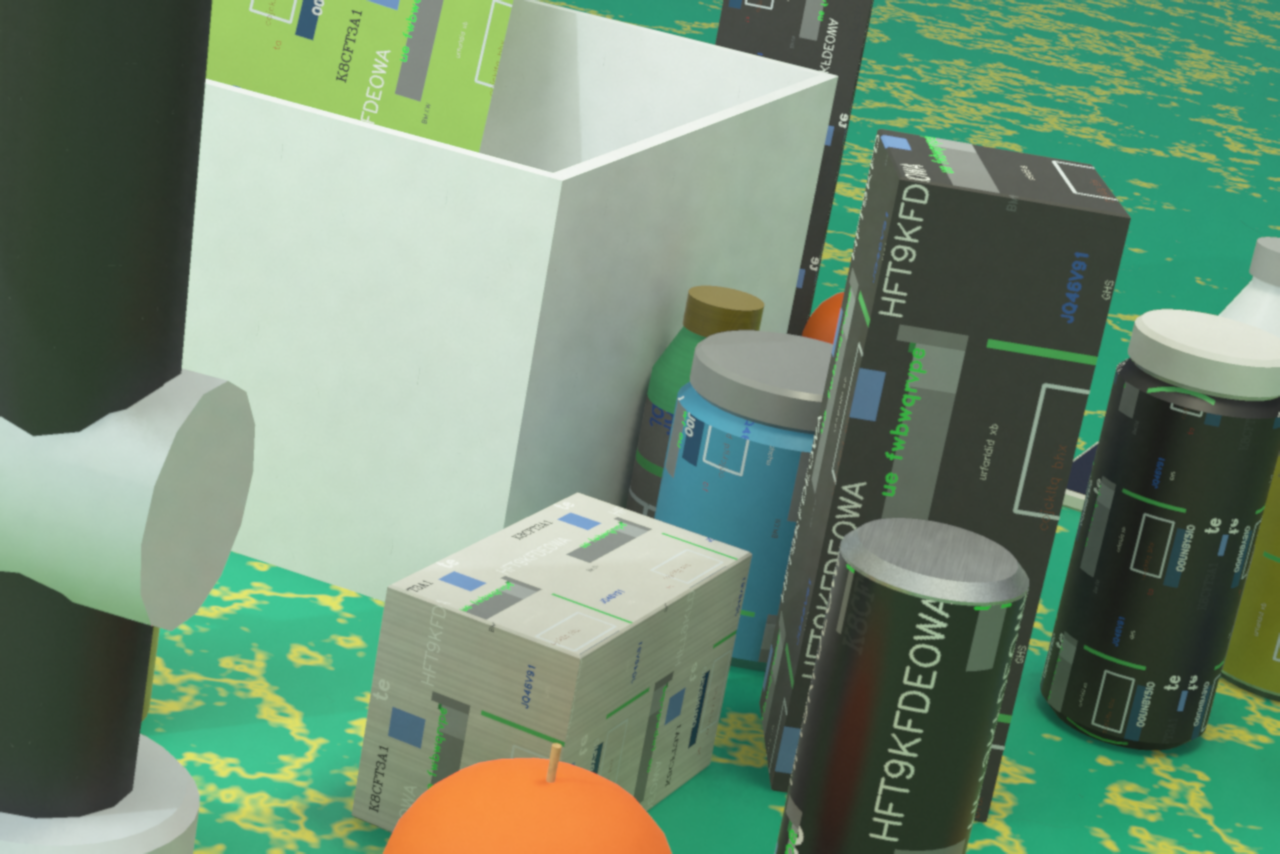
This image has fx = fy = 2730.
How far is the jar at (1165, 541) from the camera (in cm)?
98.0
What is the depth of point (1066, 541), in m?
1.189
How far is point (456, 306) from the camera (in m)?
0.956
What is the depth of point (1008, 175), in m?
0.865
